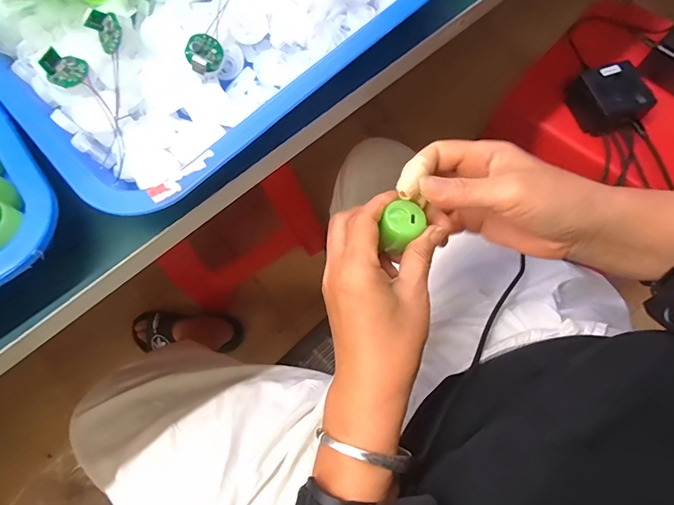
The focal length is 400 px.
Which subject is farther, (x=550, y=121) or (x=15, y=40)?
(x=550, y=121)

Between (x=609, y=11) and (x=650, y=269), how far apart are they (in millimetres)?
547

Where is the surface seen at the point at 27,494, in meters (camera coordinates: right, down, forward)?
(-0.739, 0.578, 0.956)

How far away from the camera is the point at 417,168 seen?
277mm

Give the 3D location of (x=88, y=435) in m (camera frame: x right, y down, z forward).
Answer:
(-0.286, 0.211, 0.460)

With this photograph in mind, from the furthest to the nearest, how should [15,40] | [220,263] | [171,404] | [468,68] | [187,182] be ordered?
[468,68] > [220,263] > [171,404] > [15,40] > [187,182]

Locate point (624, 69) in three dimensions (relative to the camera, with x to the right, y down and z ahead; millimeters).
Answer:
(378, -240, 523)

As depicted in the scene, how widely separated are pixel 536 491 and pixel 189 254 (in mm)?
812

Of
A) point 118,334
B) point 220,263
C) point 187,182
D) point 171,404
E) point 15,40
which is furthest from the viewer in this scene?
point 118,334

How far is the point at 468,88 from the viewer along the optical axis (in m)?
1.131

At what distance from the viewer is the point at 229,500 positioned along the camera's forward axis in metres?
0.391

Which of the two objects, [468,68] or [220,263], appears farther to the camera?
[468,68]

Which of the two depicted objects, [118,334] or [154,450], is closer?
[154,450]

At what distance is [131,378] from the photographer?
0.510m

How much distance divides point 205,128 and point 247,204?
69.1 cm

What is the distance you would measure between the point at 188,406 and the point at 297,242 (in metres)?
0.580

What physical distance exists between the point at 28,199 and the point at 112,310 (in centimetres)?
122.8

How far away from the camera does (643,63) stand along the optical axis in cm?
56.0

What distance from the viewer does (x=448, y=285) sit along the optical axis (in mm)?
432

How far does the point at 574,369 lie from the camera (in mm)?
254

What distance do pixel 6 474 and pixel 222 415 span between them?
0.919m

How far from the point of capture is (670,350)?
0.762 ft

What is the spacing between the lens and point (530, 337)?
0.364 m
